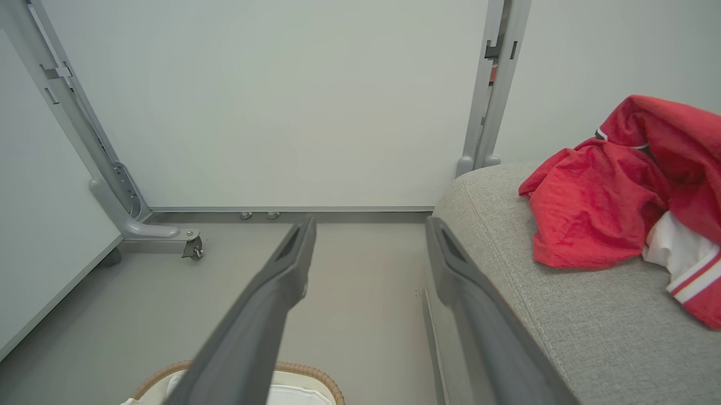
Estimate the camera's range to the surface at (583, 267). 24.5 cm
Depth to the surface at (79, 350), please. 55.7 cm
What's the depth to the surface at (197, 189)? 80.3 cm
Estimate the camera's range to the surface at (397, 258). 74.0 cm
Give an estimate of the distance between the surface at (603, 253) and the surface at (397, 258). 52.3 cm
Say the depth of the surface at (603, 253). 24.2 cm
